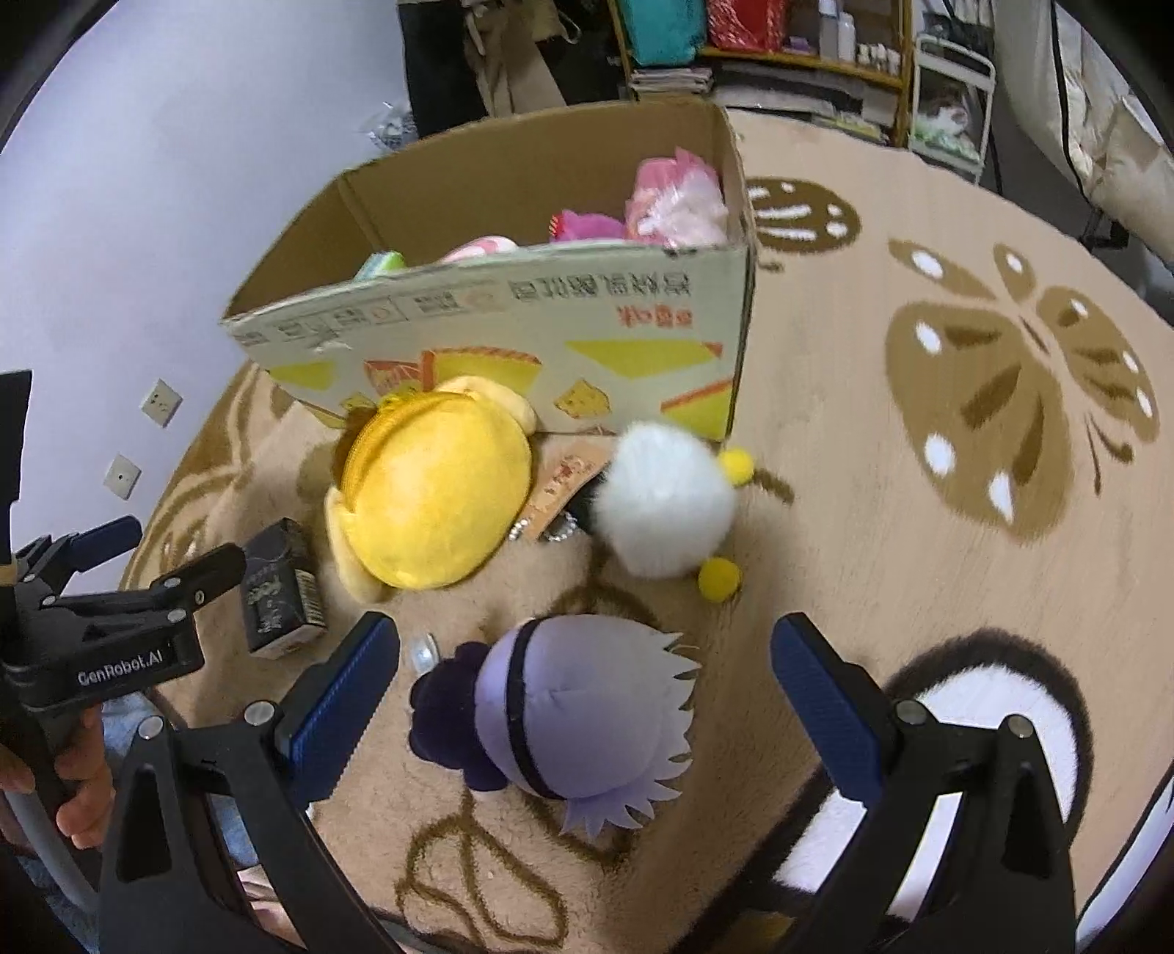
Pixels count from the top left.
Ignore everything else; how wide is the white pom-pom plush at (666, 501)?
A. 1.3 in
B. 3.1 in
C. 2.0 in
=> C.
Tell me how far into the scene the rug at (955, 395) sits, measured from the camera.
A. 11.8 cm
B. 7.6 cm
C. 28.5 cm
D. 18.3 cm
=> D.
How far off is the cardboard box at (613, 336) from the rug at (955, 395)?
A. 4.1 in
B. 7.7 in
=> B.
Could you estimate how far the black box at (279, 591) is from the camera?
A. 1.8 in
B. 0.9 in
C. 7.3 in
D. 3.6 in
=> C.
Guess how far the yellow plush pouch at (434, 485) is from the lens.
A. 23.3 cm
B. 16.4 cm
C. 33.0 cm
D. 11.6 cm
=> B.
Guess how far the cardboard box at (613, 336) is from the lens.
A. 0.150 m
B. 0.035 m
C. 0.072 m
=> A.
